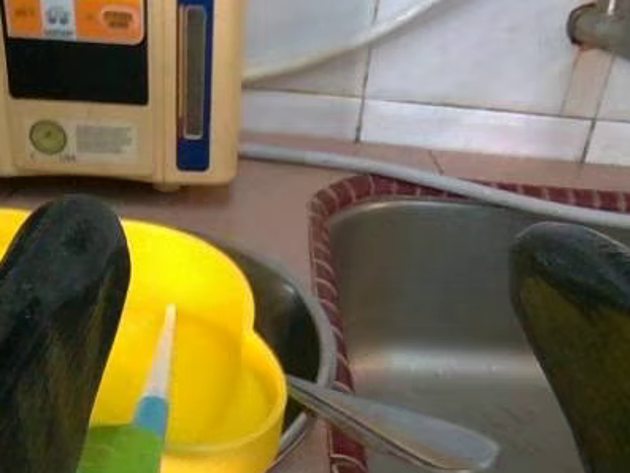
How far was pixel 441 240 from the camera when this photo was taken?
0.462 m

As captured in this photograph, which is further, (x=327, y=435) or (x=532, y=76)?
(x=532, y=76)

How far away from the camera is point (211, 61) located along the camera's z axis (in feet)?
1.062

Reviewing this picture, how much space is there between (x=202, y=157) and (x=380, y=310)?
19.1 centimetres

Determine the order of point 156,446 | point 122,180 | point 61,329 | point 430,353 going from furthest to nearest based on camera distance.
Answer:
point 430,353
point 122,180
point 156,446
point 61,329

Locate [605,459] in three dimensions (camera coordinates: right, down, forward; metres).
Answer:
(0.037, 0.028, 0.082)

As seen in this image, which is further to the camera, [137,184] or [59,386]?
[137,184]

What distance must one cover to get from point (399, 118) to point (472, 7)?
0.098 m

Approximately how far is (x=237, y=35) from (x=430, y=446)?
236 millimetres

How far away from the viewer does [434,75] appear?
499mm

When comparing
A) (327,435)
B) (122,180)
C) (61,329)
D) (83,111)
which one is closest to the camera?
(61,329)

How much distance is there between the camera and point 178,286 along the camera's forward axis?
0.224 m

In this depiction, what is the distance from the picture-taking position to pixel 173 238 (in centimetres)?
22.3

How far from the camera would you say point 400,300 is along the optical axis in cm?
47.4

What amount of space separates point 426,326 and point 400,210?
0.099m

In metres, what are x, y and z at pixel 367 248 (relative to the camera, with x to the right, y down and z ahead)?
(0.036, 0.008, 0.441)

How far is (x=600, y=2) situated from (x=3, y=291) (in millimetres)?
478

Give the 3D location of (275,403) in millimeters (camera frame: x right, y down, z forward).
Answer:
(-10, 43, 162)

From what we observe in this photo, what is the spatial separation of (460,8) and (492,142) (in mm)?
111

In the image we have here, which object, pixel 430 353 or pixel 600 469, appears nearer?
pixel 600 469

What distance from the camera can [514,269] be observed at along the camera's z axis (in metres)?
0.103

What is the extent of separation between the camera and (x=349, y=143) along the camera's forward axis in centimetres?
50.7

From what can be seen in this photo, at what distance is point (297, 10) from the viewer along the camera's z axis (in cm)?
46.9
